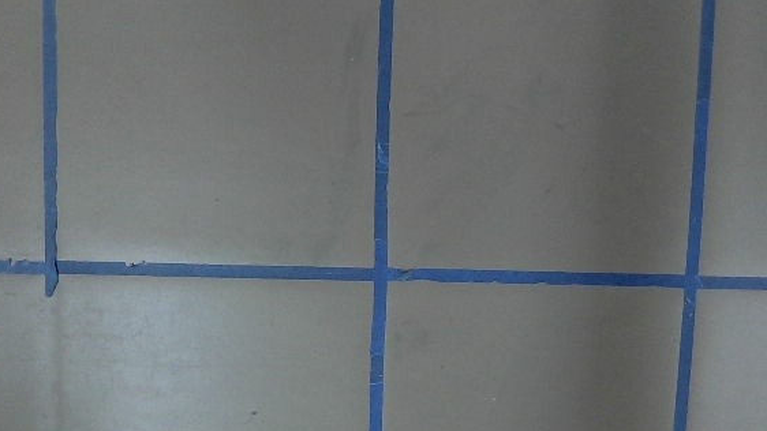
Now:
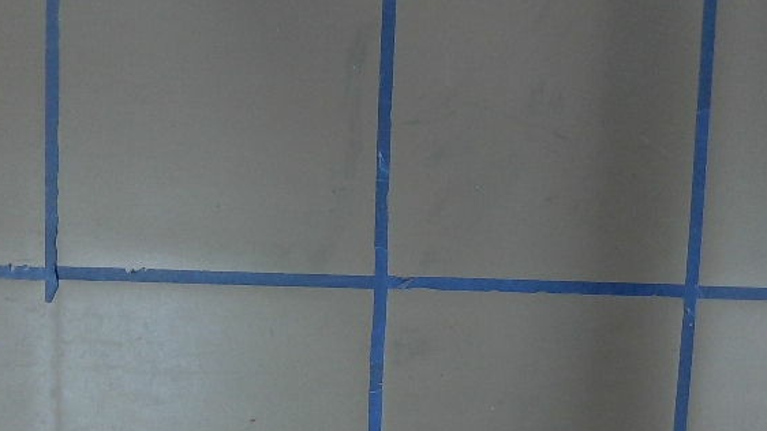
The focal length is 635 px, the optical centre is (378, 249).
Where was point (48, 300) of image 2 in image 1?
[48, 295]
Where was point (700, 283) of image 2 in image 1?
[700, 273]
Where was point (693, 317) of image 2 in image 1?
[694, 307]
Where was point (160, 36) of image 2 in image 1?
[157, 29]
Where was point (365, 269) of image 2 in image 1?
[365, 261]
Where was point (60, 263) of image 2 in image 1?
[60, 258]
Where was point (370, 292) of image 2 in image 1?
[370, 284]
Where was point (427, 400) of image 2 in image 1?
[428, 392]
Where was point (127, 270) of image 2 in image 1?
[127, 264]
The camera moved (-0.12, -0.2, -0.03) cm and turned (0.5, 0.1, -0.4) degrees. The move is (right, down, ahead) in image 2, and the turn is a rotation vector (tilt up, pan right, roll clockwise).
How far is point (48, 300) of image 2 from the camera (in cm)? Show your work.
Same point in image 1: (48, 295)
Lens distortion: small
Corrected for the turn = (48, 295) rotated by (-0.5, -0.1, 0.4) degrees = (46, 298)
Disparity in x = 46 - 48 = -2 px, too small to triangulate
Estimated depth ≈ 47.4 cm
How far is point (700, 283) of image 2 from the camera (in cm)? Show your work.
Same point in image 1: (700, 273)
Lens distortion: small
Corrected for the turn = (700, 273) rotated by (-0.5, -0.1, 0.4) degrees = (699, 281)
Disparity in y = 281 - 283 = -2 px, too small to triangulate
Estimated depth ≈ 48.5 cm
